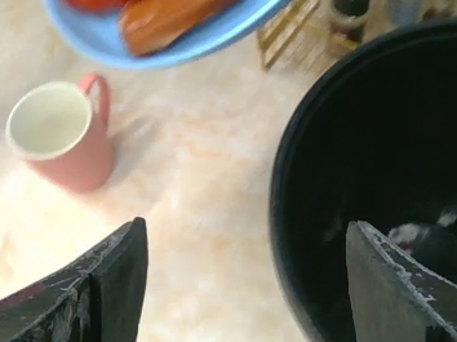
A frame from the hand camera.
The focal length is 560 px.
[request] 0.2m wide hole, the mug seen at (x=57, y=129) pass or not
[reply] yes
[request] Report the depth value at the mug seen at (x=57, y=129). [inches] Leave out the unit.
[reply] 22.5
